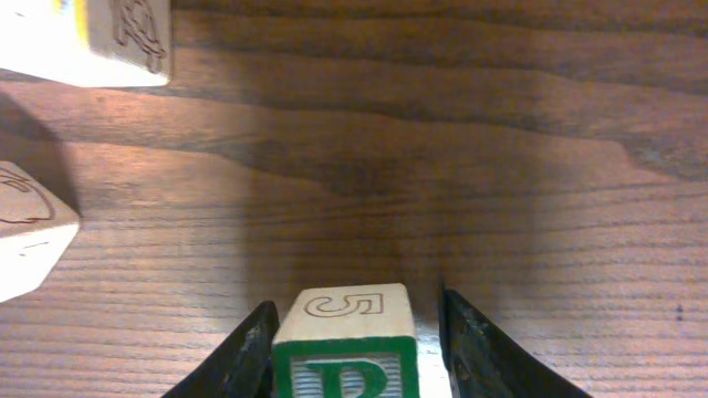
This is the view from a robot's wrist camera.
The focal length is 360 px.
to point at the green-faced block located at (345,315) how must the gripper move in left right and up down
Give it in cm. Answer in a sentence.
Answer: Pointing the fingers straight at the green-faced block located at (345,315) calls for a shift of 0.1 cm to the left and 1.2 cm up.
Which way and how far, on each of its three axes, should the hand travel to reach the pale block located at (90,40) (cm)? Answer in a sentence.
Answer: Getting the fingertips onto the pale block located at (90,40) requires moving 5.3 cm to the left, 7.0 cm up and 0.7 cm forward.
